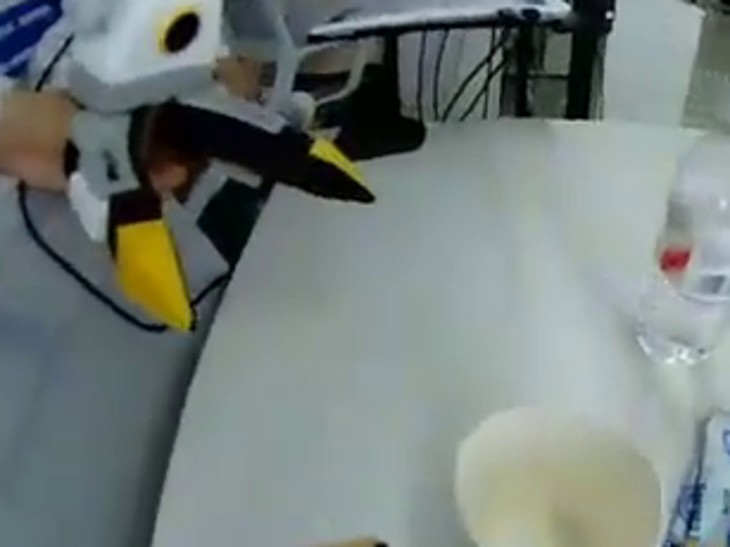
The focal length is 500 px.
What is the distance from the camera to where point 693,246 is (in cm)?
20.6

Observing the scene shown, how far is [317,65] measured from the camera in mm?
1670

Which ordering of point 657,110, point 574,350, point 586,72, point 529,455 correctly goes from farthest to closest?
point 657,110 → point 586,72 → point 574,350 → point 529,455

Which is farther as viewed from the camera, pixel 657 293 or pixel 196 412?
pixel 196 412

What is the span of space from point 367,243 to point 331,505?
217 mm

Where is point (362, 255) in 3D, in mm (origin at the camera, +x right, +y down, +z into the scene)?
(-2, -14, 388)

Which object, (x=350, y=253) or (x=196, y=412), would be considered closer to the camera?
(x=196, y=412)

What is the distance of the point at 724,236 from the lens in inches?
7.54

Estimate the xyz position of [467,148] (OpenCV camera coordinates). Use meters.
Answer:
(0.102, -0.132, 0.508)

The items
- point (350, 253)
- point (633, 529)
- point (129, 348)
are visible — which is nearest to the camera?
point (633, 529)

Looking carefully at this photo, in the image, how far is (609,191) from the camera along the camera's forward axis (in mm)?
416

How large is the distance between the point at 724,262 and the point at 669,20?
73.11 inches

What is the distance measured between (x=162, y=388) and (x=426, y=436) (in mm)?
184

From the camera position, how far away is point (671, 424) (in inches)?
8.98

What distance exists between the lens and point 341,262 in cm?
38.6

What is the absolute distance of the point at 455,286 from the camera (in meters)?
0.344

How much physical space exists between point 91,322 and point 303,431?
154mm

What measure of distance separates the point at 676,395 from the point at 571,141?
13.55 inches

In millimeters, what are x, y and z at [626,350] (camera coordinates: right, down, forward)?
(160, 47, 275)

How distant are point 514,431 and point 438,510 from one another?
81mm

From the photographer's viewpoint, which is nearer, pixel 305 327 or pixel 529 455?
pixel 529 455

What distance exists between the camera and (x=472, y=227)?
39.7 centimetres

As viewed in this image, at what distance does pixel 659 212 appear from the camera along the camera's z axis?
1.254 feet
